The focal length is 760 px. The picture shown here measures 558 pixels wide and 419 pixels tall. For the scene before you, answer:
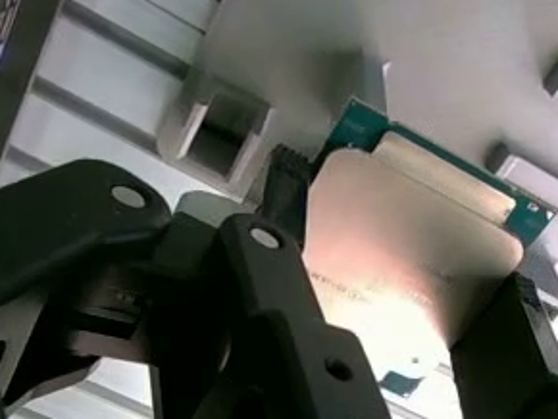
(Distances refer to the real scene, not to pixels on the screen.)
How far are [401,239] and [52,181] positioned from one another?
0.07 meters

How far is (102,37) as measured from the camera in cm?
35.8

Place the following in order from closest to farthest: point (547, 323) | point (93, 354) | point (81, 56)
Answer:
point (93, 354)
point (547, 323)
point (81, 56)

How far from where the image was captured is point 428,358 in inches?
6.12

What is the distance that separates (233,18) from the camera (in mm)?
345

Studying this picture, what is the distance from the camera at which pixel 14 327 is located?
9.0 cm

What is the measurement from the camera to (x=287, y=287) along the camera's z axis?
3.99 inches

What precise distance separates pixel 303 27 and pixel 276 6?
14mm

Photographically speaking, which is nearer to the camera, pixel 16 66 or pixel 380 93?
pixel 380 93

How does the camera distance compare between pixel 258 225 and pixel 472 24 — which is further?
pixel 472 24

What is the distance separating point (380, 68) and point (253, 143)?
66mm

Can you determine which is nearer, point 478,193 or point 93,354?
point 93,354

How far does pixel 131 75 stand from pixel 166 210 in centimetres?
26.4

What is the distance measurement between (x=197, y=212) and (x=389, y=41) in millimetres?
238

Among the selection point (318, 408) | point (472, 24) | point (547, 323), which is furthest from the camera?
point (472, 24)

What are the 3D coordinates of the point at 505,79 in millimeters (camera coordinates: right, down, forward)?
(102, -58, 345)

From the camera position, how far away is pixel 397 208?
0.481ft

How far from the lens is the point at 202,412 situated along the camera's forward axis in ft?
0.32

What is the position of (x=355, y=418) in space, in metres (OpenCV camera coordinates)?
(0.008, 0.022, 0.080)

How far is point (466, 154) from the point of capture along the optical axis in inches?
14.25

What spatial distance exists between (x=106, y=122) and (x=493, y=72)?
18.1cm

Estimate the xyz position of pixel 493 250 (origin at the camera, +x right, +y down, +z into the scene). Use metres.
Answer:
(0.042, 0.008, 0.147)

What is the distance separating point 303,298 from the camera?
0.330 ft
